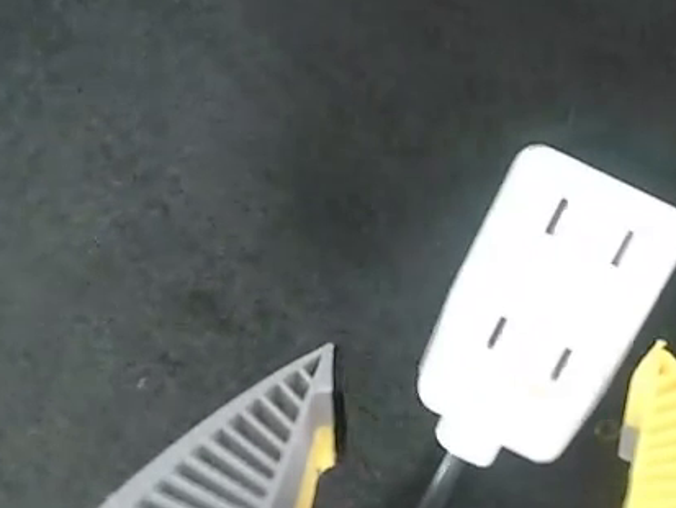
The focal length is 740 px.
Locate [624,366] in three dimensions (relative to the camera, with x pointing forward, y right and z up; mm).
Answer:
(138, 54, -21)

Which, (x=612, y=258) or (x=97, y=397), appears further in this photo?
(x=97, y=397)

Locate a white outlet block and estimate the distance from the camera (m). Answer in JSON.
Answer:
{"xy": [557, 302], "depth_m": 0.125}

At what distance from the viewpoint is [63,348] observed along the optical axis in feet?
0.503

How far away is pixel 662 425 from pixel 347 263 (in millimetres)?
63

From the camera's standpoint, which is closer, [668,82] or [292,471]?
[292,471]

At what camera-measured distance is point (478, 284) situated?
5.17 inches

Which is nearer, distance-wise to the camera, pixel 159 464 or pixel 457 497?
pixel 159 464

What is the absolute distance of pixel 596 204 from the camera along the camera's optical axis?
0.413ft

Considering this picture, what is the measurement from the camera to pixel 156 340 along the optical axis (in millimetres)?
150

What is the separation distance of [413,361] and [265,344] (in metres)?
0.029

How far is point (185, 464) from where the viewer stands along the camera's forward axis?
99mm

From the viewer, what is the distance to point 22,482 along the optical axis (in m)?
0.159

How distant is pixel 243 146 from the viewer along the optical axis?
0.142 meters

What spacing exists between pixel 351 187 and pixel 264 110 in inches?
0.85

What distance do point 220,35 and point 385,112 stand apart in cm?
3.4

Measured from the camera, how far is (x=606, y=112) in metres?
0.131

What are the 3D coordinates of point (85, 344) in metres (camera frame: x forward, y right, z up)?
(0.153, -0.050, -0.018)
